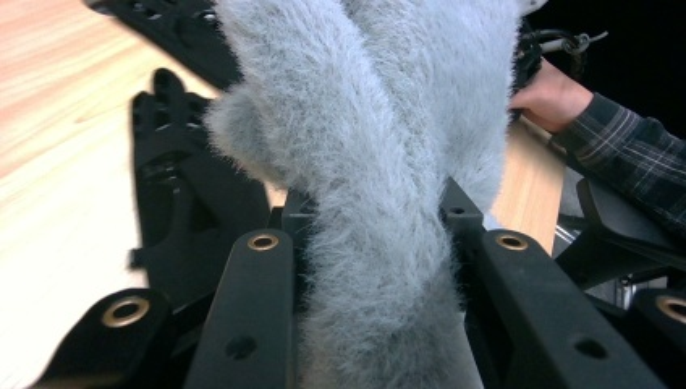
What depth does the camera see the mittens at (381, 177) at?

About 8.6 cm.

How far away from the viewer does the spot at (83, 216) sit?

Depth: 24.2 cm.

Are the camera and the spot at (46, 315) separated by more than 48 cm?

No.

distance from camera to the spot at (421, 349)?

Estimated at 7.8 cm.

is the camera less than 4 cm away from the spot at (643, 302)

No.

